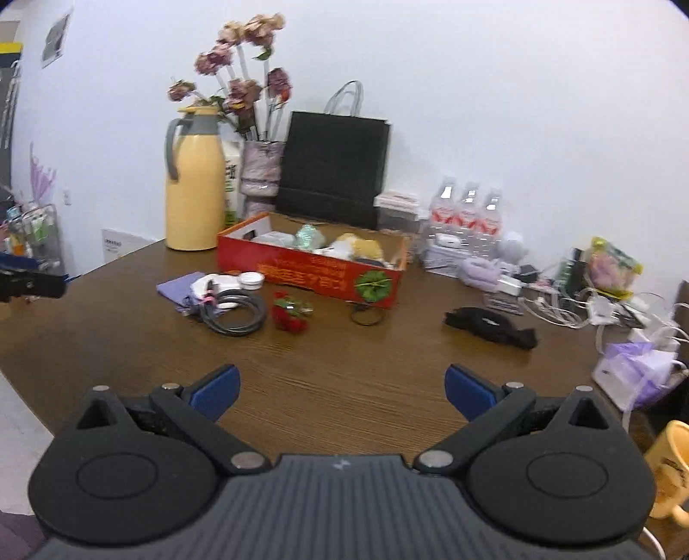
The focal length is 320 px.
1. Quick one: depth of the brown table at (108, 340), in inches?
13.0
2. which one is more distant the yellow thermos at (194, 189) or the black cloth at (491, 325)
yellow thermos
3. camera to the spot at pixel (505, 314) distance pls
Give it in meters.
0.571
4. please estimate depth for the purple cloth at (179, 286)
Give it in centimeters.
47.3
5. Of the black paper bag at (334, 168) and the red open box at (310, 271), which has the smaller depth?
red open box
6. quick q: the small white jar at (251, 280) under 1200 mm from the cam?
Yes.
